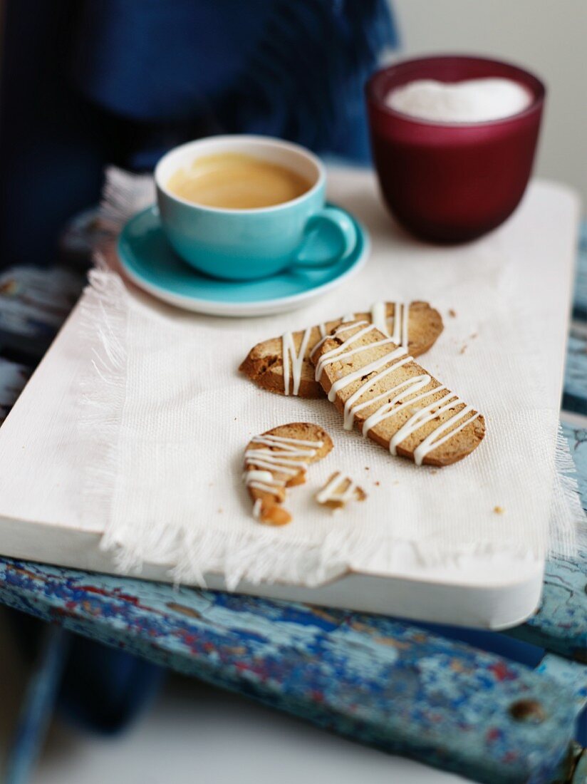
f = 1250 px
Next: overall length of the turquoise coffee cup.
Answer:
Around 9.7 cm, longest side.
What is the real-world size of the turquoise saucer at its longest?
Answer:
Around 11.4 cm, longest side.
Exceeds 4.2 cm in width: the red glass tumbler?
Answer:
yes
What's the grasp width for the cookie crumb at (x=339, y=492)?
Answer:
Roughly 1.5 cm.
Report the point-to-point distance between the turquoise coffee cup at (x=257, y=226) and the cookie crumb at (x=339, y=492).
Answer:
Looks like 14.5 cm.
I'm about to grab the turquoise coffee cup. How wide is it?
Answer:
Probably around 6.8 cm.
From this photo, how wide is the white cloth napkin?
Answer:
Somewhere near 19.9 cm.
